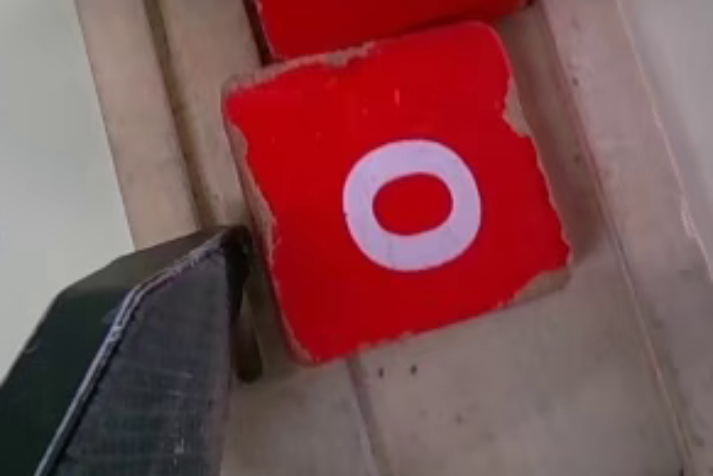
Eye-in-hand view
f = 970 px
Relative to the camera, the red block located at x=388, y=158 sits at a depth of 3.9 in.
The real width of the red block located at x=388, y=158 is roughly 1.2 in.
